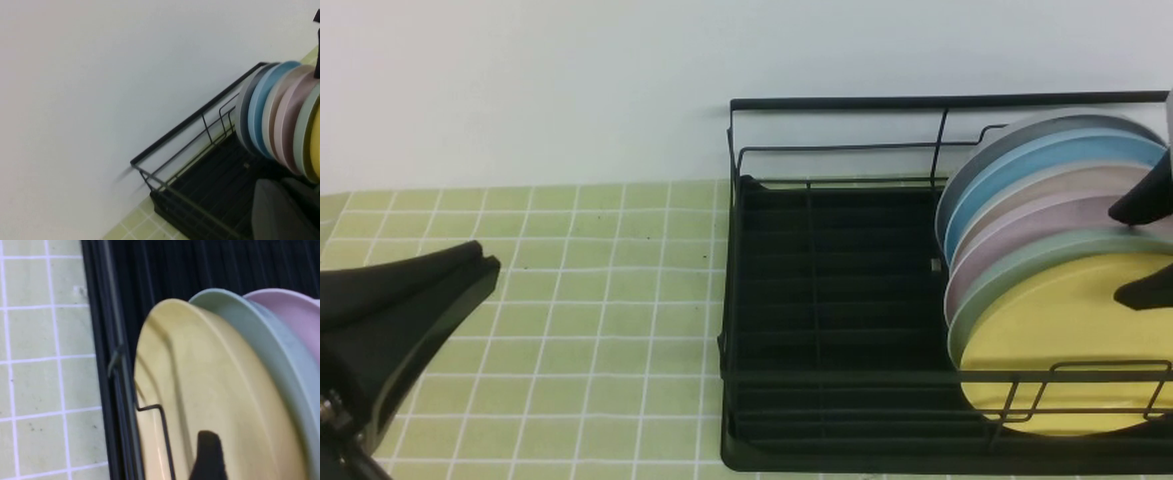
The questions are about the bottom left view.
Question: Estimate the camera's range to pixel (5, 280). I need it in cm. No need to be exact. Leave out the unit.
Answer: 33

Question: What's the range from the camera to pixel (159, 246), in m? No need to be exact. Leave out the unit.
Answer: 0.35

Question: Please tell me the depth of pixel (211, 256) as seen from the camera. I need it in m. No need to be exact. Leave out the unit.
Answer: 0.36

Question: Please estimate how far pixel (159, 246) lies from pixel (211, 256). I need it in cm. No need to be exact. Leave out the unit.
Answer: 6

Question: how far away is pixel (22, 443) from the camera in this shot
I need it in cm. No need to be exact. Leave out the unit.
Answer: 30

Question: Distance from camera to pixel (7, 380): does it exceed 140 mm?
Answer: yep

